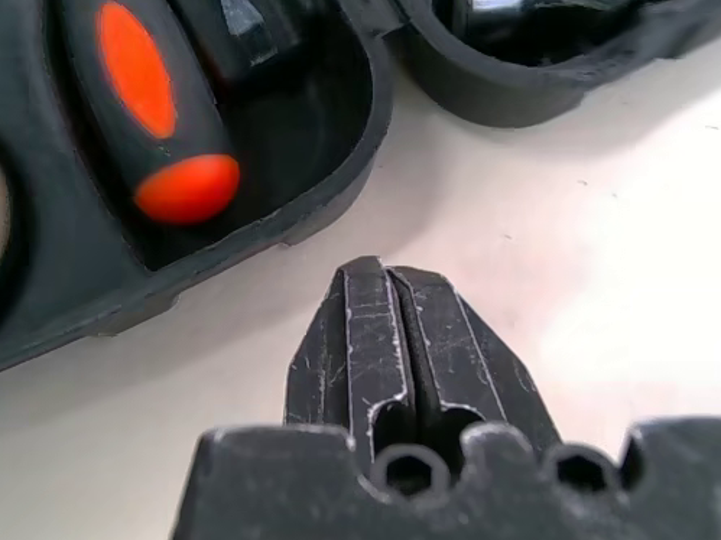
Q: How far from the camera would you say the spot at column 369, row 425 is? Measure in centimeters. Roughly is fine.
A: ~6cm
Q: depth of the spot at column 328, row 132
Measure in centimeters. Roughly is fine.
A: ~13cm
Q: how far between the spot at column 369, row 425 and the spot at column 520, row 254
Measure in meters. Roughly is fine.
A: ~0.09m
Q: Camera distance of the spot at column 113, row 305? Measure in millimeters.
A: ~103mm
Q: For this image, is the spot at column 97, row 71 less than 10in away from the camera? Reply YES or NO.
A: YES
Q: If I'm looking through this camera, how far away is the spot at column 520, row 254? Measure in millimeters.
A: ~139mm
